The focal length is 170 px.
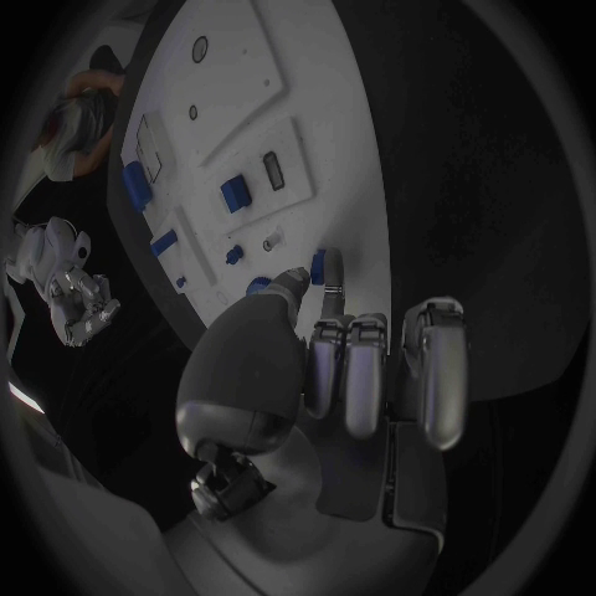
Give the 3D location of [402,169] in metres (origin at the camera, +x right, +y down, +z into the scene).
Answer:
(0.073, -0.074, 0.093)

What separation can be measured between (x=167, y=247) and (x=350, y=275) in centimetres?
24.0

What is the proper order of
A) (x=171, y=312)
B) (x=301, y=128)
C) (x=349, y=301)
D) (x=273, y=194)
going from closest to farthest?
(x=301, y=128), (x=273, y=194), (x=349, y=301), (x=171, y=312)

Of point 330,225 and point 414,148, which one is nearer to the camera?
point 414,148

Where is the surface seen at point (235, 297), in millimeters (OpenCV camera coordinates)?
(-100, -2, 245)

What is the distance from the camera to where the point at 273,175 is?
11.8cm

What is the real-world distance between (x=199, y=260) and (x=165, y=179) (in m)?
0.109

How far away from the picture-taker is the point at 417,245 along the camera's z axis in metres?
0.117

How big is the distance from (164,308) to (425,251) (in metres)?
0.680

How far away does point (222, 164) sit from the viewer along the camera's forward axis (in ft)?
0.447

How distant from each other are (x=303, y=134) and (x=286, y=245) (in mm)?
83

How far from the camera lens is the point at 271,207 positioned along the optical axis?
135 millimetres

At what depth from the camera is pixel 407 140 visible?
0.267ft

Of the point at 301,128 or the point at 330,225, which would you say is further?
the point at 330,225

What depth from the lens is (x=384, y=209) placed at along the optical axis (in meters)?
0.109

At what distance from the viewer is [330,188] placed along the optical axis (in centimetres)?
11.7

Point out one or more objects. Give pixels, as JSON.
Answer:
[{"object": "board", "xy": [237, 87]}]

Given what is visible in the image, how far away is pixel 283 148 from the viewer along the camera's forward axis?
0.104 m
